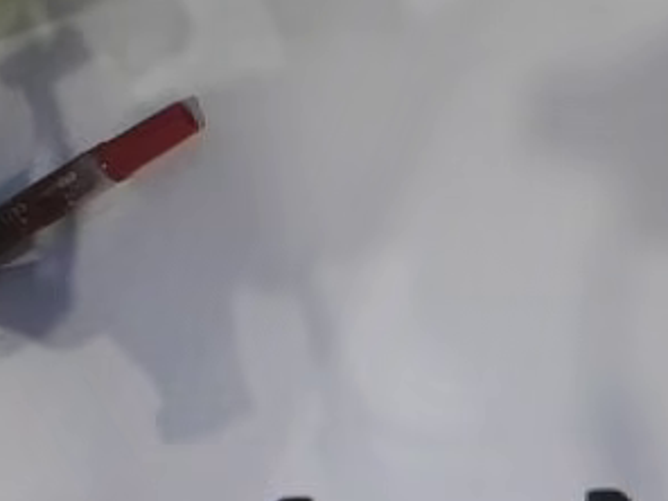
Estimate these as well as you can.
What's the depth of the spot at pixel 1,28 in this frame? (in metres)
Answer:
I'd say 0.416 metres.
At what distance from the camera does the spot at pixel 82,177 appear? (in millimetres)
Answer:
Around 384 millimetres.
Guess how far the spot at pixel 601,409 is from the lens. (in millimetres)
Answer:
Its depth is about 310 millimetres.
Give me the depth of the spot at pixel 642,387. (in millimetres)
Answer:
That's 306 millimetres.
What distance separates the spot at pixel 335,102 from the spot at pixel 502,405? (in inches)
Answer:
~4.4 inches
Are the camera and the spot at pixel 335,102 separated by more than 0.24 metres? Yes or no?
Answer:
yes
